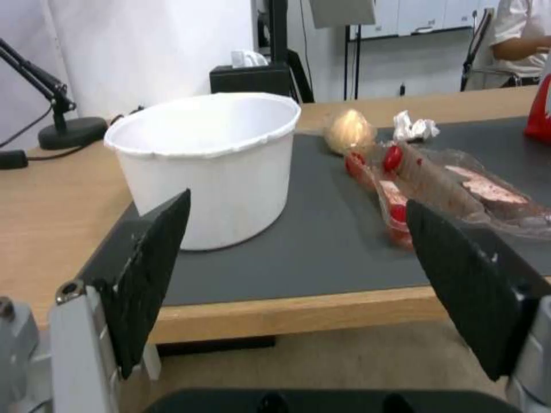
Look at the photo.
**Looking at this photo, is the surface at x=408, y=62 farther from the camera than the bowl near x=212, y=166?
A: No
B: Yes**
B

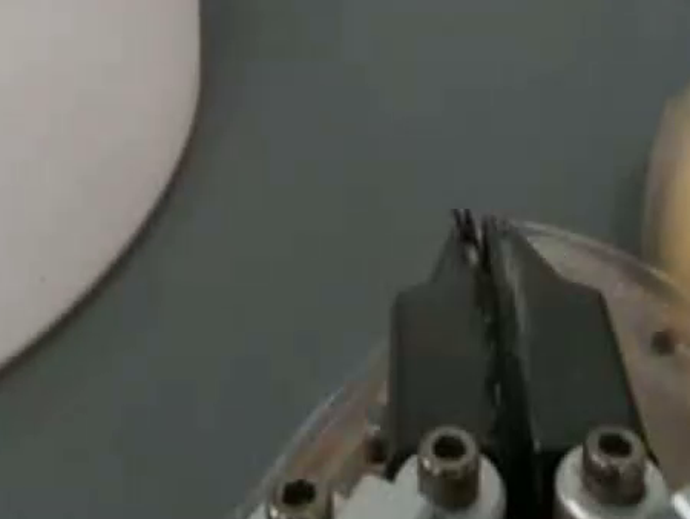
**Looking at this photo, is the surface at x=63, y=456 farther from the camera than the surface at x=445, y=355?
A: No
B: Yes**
B

